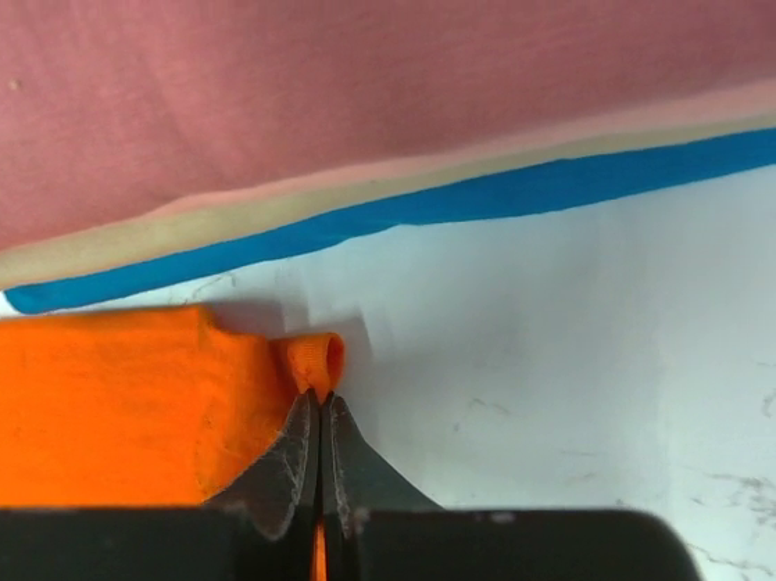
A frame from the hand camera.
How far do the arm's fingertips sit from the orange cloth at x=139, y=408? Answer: 6 cm
